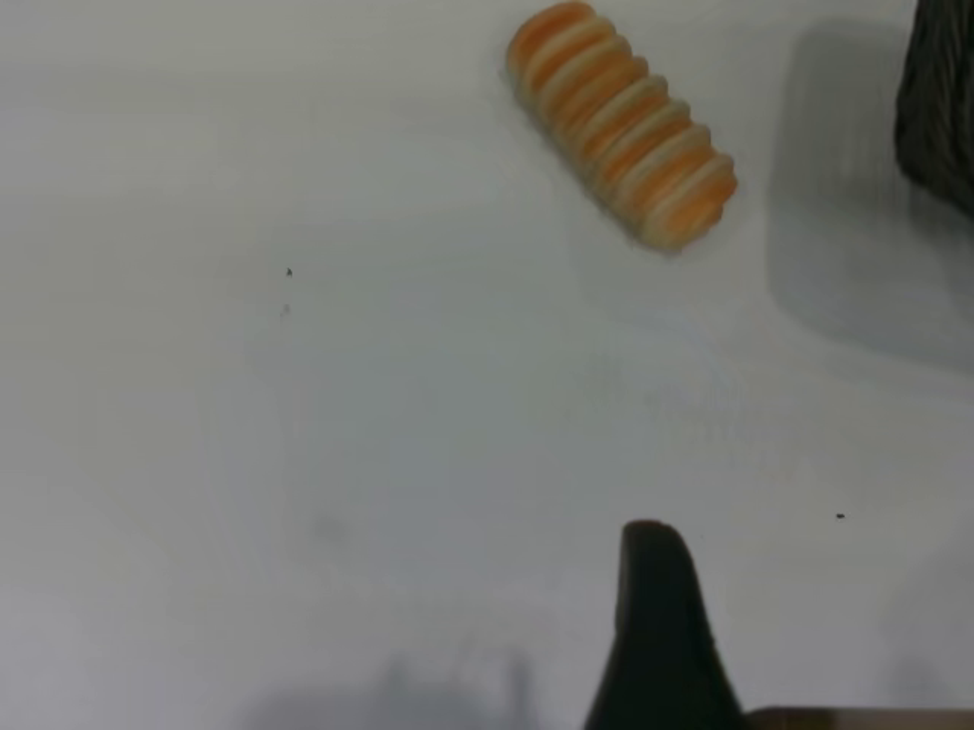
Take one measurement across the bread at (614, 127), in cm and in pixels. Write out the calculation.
True span ≈ 6.4 cm
Opposite edges: (570, 166), (666, 82)
Apparent span = √((666 - 570)² + (166 - 82)²) = 128 px
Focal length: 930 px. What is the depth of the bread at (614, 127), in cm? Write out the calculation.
Depth = focal length × true span / apparent span = 930 × 6.4 / 128 = 46.5 cm
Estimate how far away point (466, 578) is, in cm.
43.2
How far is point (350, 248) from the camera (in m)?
0.480
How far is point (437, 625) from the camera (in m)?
0.424
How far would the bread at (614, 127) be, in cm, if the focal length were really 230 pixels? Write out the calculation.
Depth = focal length × true span / apparent span = 230 × 6.4 / 128 = 11.5 cm
